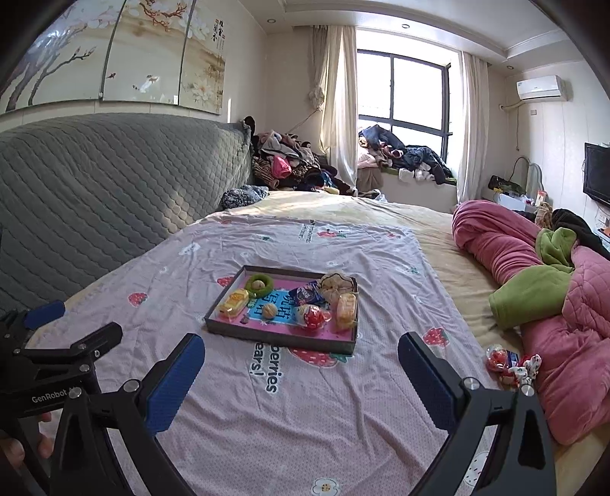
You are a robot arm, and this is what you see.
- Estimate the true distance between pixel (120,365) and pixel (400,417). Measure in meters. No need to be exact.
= 0.49
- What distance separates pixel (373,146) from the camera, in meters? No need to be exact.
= 2.60
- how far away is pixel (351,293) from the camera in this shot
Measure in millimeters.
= 514
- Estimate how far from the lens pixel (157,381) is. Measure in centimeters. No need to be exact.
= 7
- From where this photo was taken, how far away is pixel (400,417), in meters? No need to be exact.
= 0.27
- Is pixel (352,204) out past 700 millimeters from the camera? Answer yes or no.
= Yes.
